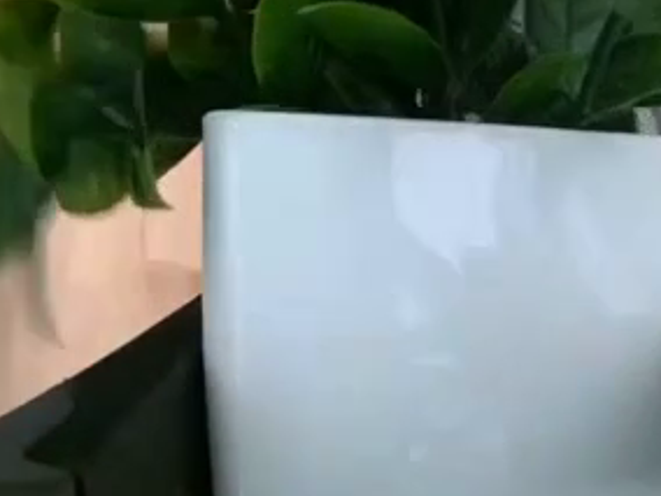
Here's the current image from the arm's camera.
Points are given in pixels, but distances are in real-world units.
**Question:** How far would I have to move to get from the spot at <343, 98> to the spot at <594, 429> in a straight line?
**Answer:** I'd say 50 mm.

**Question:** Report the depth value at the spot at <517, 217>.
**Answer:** That's 79 mm.

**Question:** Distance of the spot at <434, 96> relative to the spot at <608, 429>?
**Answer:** About 45 mm, straight-line.

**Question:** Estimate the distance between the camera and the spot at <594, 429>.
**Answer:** It's 83 mm away.

